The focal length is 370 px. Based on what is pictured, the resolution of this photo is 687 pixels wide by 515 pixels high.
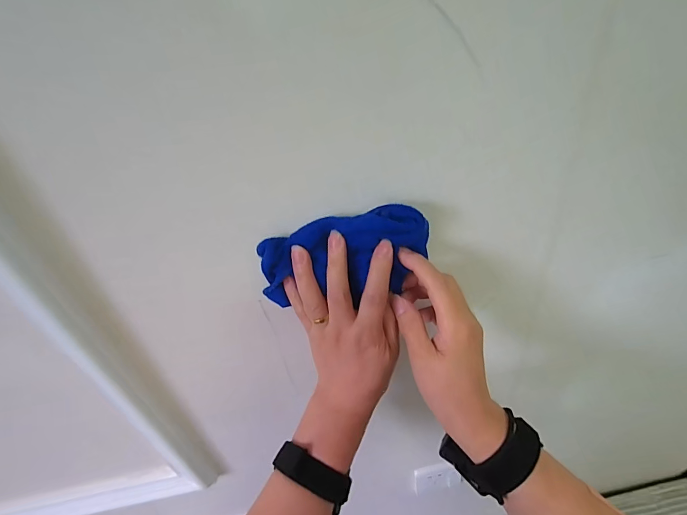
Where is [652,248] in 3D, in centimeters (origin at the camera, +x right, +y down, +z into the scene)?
(83.5, -2.4, 100.3)

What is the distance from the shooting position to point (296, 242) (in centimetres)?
28.8

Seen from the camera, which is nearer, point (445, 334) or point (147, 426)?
point (445, 334)

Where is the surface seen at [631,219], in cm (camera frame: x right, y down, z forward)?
(80.4, -10.5, 103.7)

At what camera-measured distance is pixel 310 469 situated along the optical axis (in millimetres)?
303

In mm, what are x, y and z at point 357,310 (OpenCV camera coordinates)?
(12, 44, 305)

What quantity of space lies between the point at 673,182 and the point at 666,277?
24.9 centimetres

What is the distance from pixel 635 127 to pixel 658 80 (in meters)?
0.12

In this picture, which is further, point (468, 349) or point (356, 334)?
point (356, 334)

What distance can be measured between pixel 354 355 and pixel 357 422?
0.197ft

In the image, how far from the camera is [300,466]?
0.990 feet

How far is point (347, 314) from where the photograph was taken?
0.30 m

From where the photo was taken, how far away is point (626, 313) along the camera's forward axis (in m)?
1.05

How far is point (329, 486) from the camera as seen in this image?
12.10 inches

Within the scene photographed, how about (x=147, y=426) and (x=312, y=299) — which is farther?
(x=147, y=426)

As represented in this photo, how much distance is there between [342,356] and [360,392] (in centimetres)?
3.5

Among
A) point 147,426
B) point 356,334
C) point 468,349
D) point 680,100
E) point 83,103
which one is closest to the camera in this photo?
point 468,349

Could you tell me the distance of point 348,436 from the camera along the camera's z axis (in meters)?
0.31

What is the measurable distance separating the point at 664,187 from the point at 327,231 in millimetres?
1096

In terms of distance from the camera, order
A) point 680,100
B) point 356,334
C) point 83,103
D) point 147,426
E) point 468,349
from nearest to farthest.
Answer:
point 468,349
point 356,334
point 83,103
point 147,426
point 680,100

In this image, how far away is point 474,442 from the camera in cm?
28.0

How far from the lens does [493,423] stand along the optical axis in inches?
10.88

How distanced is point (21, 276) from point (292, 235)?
193 millimetres
